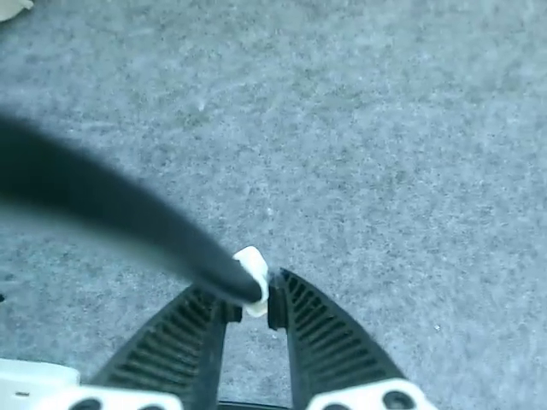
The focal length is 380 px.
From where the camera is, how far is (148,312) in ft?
0.639

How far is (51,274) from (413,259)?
0.603ft

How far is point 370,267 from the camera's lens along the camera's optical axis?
19.8 cm

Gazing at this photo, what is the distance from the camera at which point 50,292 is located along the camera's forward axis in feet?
0.639

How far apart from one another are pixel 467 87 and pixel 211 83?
0.443 ft

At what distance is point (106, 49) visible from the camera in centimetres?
20.4

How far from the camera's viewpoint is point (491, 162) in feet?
0.661

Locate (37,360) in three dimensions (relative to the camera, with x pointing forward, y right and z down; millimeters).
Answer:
(193, -123, 77)

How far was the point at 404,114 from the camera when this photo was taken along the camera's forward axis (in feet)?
0.665

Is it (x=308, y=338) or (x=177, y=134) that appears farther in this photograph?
(x=177, y=134)

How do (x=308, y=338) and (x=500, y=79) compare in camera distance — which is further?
(x=500, y=79)

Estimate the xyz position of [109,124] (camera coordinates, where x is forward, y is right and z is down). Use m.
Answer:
(0.201, -0.090, -0.042)

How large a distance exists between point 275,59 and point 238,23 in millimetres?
28

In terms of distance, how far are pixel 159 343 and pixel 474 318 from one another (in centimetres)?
16.7

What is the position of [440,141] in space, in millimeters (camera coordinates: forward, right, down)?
(201, 82, -34)

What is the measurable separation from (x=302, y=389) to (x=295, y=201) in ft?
0.405

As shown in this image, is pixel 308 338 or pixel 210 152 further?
pixel 210 152

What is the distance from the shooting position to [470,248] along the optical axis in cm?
19.9

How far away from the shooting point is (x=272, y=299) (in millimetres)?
121

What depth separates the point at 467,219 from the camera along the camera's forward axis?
0.200 m

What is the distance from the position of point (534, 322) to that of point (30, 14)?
0.310 m
